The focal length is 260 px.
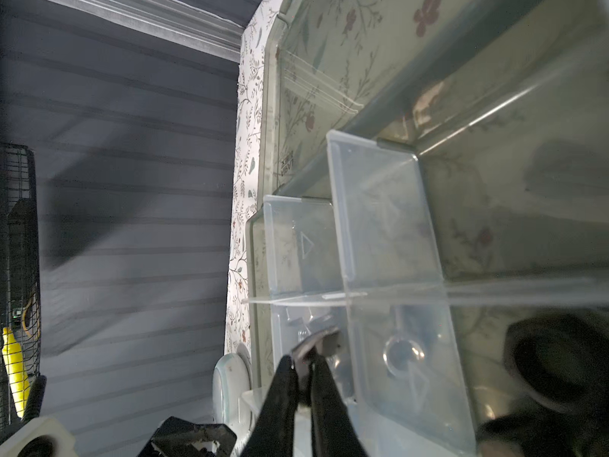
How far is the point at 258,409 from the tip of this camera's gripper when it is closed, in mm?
109

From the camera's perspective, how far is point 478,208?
0.105 m

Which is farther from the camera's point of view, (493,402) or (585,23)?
(493,402)

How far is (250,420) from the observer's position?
360 millimetres

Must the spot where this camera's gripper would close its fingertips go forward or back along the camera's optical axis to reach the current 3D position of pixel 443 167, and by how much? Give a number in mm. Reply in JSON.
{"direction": "forward", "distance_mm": 21}

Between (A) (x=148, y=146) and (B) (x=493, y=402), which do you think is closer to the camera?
(B) (x=493, y=402)

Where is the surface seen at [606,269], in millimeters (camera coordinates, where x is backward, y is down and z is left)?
(-74, 11, -88)

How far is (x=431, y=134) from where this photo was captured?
0.384ft

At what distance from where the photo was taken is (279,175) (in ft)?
0.946

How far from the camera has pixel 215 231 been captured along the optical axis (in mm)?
560

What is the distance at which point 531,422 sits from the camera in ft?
0.263

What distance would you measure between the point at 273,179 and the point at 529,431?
274mm

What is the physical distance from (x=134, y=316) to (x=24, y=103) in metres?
0.379

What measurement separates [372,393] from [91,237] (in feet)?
1.826

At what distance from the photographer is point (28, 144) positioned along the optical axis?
40.6 cm

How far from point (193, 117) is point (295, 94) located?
33.8cm

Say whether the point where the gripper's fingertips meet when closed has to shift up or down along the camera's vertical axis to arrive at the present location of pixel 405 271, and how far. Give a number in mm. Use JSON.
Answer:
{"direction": "up", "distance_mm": 33}

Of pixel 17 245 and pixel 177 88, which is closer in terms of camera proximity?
pixel 17 245

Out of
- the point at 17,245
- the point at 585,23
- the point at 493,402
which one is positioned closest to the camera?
the point at 585,23

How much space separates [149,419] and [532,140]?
753 mm

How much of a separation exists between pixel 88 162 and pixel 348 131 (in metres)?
0.523

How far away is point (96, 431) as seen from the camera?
0.518 m

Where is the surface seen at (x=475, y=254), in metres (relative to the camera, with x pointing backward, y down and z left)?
(-0.106, 0.010, -0.071)

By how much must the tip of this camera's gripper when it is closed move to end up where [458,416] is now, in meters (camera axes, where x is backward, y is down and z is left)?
(-0.006, 0.020, -0.060)

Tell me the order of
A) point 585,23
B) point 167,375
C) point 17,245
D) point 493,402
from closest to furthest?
point 585,23 < point 493,402 < point 17,245 < point 167,375

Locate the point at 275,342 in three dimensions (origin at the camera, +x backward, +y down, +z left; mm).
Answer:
(-147, 61, 17)

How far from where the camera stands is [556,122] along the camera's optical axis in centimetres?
8.3
